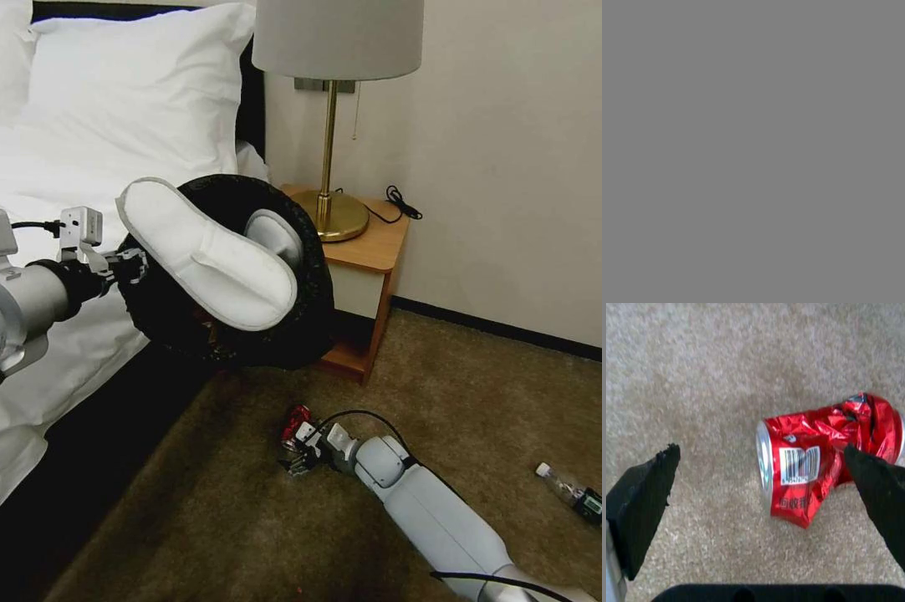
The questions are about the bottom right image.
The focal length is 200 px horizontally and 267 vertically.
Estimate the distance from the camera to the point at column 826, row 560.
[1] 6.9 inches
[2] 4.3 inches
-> [1]
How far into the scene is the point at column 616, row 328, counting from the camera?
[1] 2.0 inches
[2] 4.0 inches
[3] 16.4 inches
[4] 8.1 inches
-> [4]
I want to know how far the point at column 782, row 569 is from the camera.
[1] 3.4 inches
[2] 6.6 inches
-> [2]
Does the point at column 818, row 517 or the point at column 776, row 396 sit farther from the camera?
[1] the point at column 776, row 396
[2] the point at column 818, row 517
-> [1]
